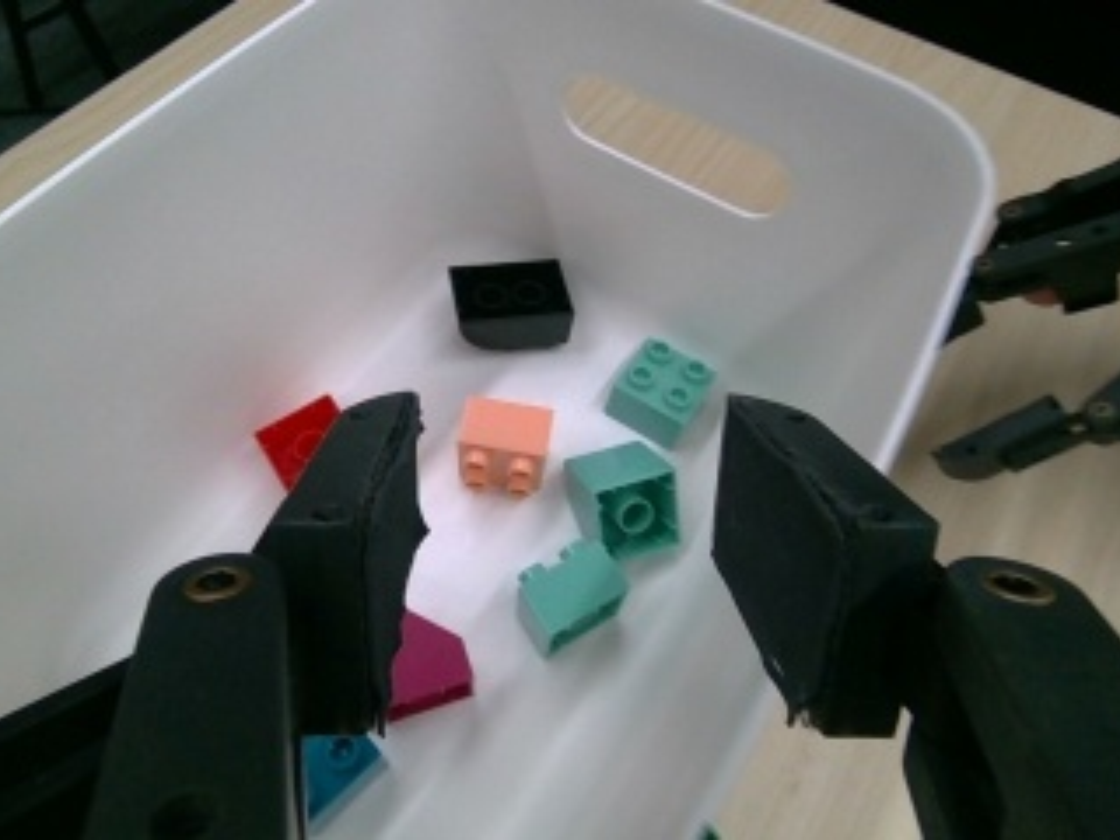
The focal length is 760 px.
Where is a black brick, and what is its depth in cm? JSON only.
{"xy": [512, 302], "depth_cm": 31.0}
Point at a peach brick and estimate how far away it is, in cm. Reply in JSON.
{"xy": [505, 439], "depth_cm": 26.7}
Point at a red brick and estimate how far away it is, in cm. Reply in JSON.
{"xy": [295, 435], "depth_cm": 27.9}
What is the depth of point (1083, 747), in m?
0.051
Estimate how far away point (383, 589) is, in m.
0.083
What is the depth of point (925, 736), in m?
0.072
